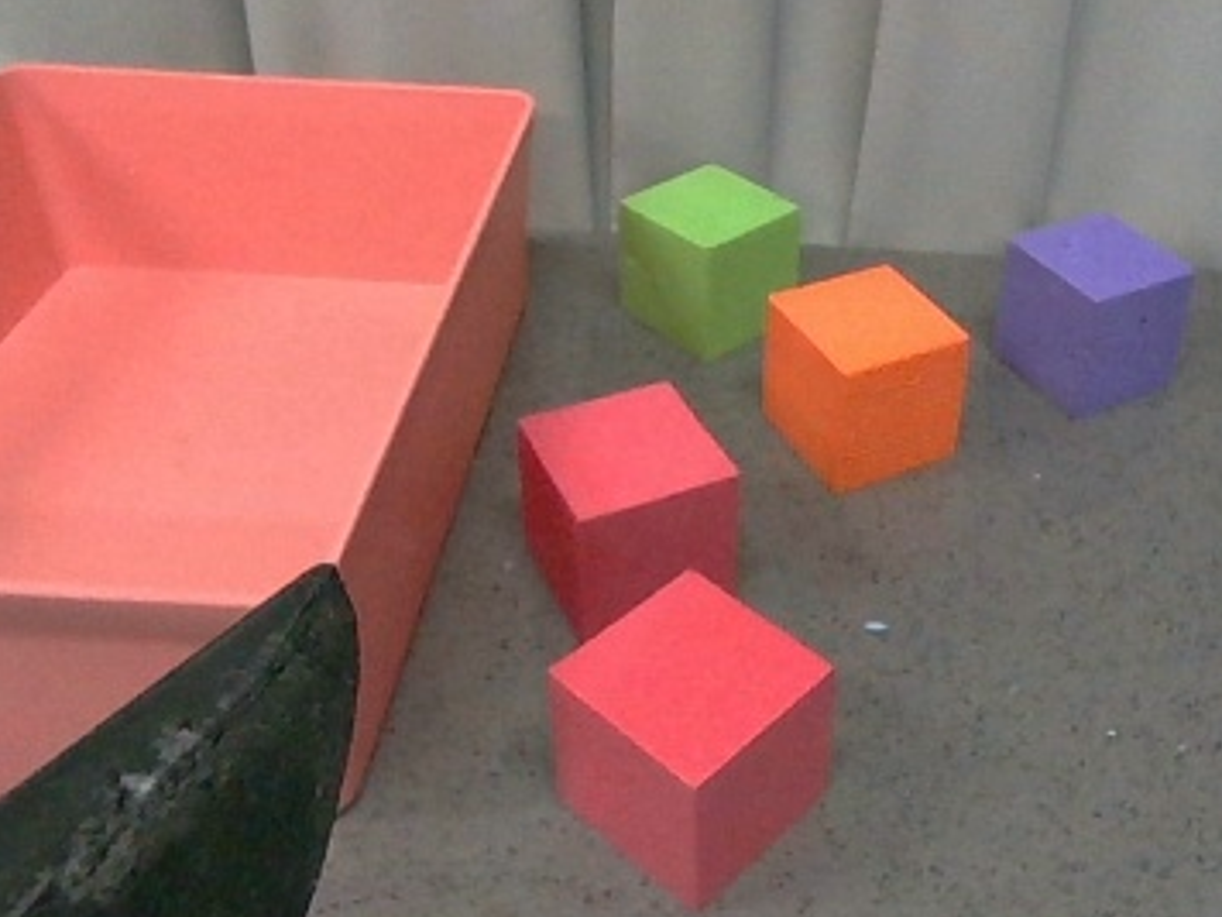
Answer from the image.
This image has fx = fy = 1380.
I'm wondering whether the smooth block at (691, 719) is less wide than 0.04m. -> no
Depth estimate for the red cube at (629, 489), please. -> 0.456m
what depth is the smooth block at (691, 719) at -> 0.376m
